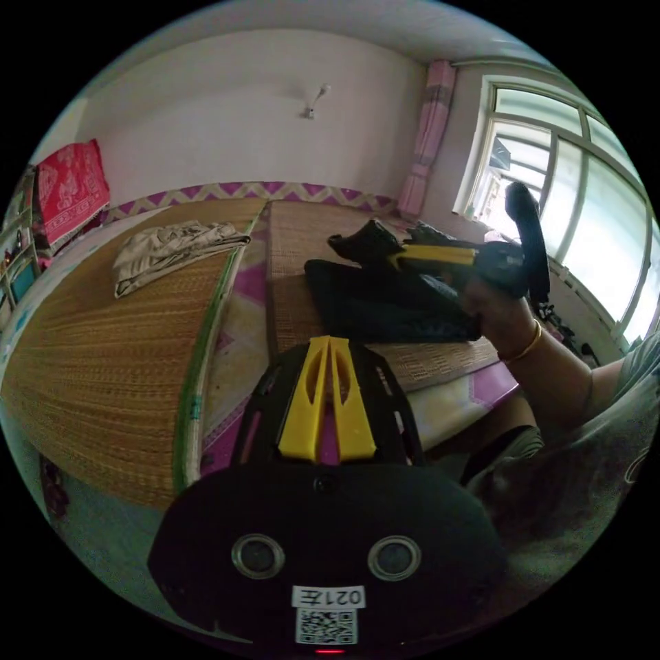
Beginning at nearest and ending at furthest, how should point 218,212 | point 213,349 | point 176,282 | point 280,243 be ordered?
1. point 213,349
2. point 176,282
3. point 280,243
4. point 218,212

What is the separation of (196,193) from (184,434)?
2.046m

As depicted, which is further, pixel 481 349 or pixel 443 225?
pixel 443 225

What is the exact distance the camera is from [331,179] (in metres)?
1.499

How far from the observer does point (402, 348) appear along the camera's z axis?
33.9 centimetres

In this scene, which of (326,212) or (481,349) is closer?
(481,349)

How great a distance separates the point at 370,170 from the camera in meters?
1.487

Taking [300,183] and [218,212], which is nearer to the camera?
[218,212]

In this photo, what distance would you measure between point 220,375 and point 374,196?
2.165 metres

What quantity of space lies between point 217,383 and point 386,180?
88.75 inches

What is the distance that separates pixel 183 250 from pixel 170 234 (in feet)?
0.637

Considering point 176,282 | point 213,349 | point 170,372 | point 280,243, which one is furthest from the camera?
point 280,243

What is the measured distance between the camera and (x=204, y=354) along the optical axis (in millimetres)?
242

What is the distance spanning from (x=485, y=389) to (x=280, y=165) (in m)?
2.054

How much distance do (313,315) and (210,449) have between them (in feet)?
0.889

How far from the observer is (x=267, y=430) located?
6.7 cm

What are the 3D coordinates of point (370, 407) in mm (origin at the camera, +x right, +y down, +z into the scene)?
(16, 29, 77)

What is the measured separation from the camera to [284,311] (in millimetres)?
354

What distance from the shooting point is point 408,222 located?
5.447 ft

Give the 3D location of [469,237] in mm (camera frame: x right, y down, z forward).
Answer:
(1137, -818, 1253)

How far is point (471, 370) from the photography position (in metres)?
0.330

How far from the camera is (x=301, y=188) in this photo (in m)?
1.500

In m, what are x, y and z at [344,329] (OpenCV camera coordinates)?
(0.021, -0.012, 0.328)
